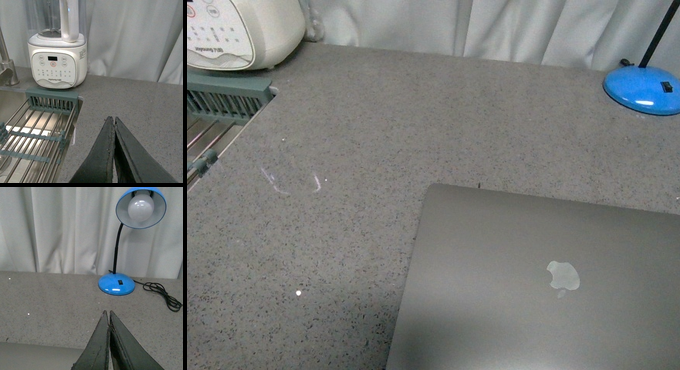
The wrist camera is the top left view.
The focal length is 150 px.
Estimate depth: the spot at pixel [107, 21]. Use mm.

About 589 mm.

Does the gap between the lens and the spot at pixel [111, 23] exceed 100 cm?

No.

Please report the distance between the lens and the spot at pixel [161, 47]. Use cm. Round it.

About 58 cm.

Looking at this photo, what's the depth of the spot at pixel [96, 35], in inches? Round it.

About 24 in.

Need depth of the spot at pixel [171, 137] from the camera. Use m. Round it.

About 0.40 m.

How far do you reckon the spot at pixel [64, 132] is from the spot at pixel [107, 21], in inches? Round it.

About 17 in.

